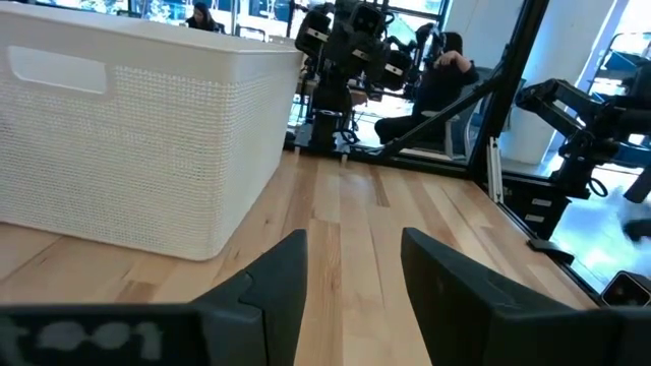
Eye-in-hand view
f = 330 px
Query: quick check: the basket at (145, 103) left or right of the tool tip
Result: left
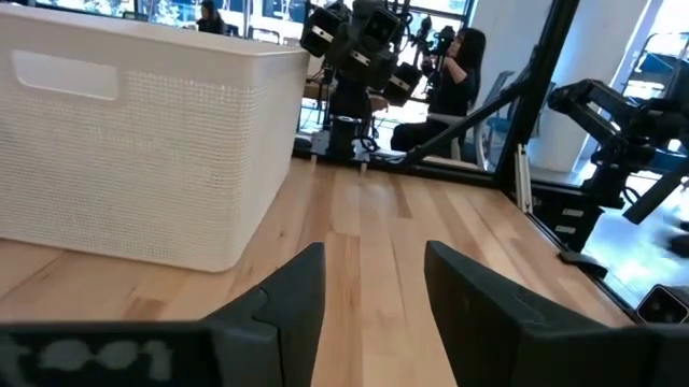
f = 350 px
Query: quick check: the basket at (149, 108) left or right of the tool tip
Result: left
